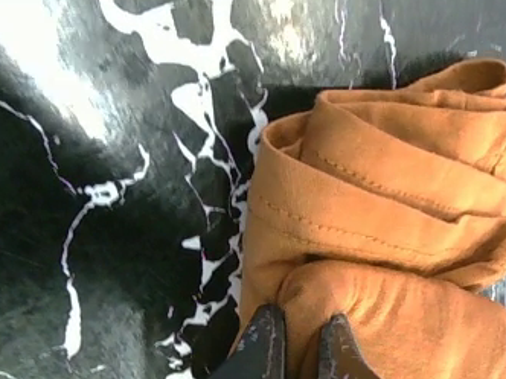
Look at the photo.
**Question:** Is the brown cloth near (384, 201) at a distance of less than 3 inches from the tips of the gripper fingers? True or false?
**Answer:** True.

